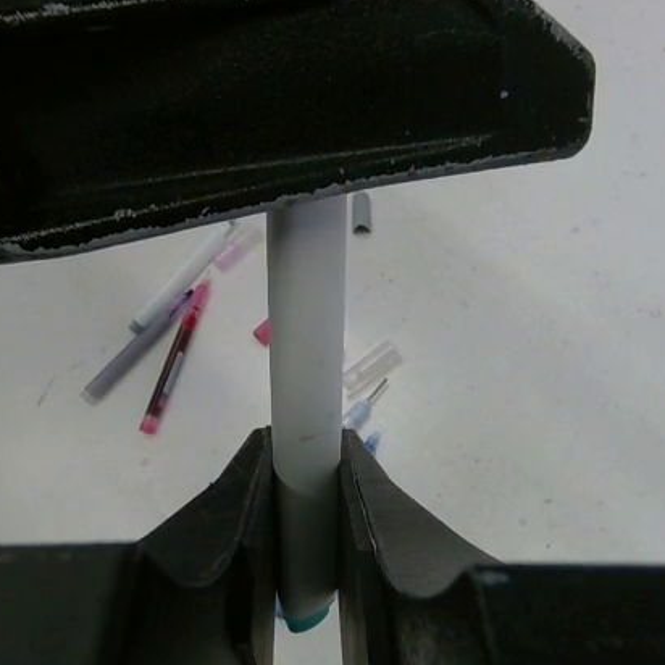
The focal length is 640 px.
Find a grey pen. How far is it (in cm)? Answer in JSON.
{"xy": [142, 342], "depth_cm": 43.7}
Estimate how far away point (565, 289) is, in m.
0.402
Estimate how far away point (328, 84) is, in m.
0.072
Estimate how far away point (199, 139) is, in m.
0.072
